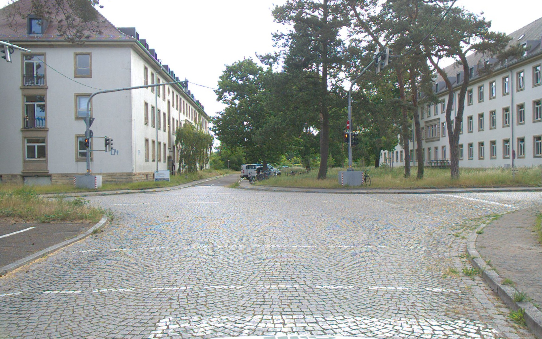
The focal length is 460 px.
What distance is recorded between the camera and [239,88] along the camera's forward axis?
49.5 meters

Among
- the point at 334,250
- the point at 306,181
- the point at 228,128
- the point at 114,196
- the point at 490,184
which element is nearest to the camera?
the point at 334,250

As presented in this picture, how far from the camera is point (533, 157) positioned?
4804 cm

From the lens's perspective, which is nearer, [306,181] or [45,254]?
[45,254]

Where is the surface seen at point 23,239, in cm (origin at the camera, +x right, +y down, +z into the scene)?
(-544, 150, 985)

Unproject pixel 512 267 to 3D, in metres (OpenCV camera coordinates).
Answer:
(3.46, 1.40, 6.66)

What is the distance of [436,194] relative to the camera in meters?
22.3

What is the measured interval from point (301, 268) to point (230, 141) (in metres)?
41.9

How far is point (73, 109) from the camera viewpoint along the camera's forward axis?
40041mm

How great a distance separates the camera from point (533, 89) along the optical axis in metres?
47.8

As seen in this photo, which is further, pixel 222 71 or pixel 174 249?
pixel 222 71

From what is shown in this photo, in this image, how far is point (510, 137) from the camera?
2055 inches

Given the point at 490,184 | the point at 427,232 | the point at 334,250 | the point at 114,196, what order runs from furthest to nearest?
1. the point at 490,184
2. the point at 114,196
3. the point at 427,232
4. the point at 334,250

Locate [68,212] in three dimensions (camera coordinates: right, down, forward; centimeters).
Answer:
(-563, 117, 1242)

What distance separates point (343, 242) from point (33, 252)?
5.90 m

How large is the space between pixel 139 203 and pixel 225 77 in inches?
1325

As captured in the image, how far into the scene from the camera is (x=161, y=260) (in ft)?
24.8

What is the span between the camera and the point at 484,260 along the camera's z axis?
7.18 meters

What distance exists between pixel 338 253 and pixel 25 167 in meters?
39.3

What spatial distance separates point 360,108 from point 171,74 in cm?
3575

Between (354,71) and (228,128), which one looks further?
(228,128)

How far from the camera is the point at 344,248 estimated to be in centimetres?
855

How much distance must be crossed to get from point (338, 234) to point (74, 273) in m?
5.55
